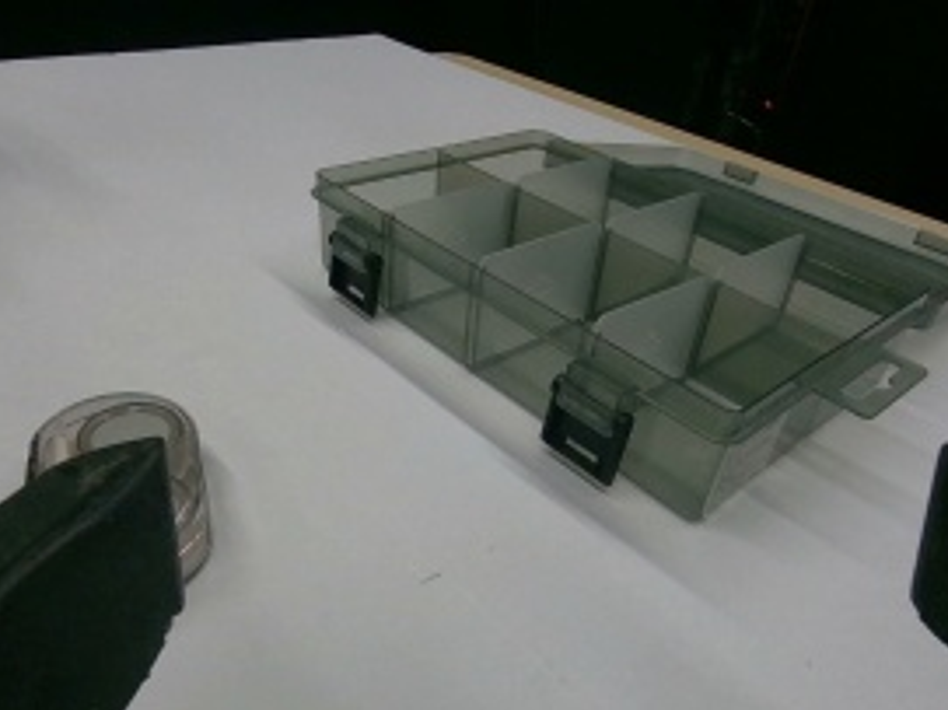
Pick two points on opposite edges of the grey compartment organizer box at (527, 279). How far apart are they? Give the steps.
Physical size ≈ 21.3 cm
Edge pixels: (318, 209), (891, 403)
Size in the image = √((891 − 318)² + (403 − 209)²) = 605 px
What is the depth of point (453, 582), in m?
0.194
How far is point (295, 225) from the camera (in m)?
0.356
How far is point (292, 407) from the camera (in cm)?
24.5
